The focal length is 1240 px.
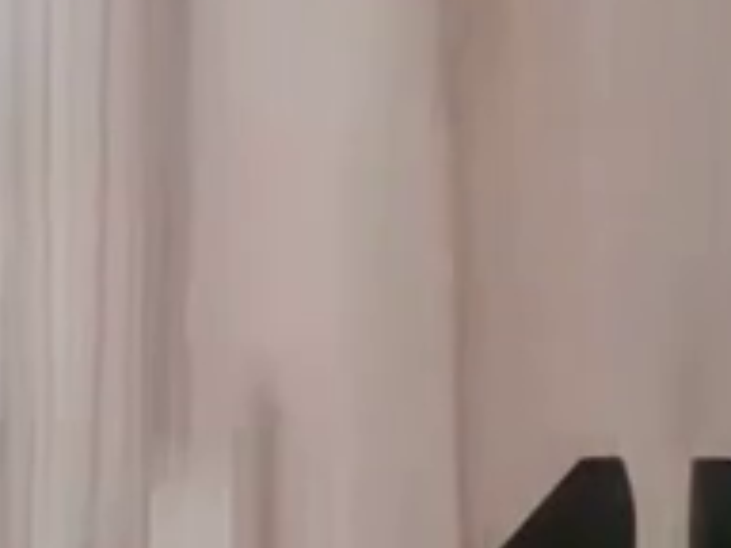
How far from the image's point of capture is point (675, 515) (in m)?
0.27

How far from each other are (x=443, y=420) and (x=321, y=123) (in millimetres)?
100

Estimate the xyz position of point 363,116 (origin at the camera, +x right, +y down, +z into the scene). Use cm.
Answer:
(0.1, -4.5, 35.7)

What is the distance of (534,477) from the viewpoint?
299mm

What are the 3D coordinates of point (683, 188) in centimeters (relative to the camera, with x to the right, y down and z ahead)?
(7.3, -2.0, 27.7)

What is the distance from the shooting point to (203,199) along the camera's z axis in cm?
40.7

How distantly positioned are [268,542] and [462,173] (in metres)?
0.12

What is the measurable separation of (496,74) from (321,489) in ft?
0.41

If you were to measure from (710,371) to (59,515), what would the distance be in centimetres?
26.5

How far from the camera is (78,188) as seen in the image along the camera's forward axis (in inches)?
18.14

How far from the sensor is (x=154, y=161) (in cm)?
42.9

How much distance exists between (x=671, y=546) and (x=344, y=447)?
109mm

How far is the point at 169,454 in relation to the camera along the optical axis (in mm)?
407

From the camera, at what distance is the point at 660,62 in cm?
28.5

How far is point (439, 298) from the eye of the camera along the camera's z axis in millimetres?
328

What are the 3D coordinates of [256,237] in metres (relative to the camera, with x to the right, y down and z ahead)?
(-0.031, -0.011, 0.386)

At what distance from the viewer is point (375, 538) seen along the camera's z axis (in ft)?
1.10

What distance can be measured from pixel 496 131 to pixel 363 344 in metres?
0.07
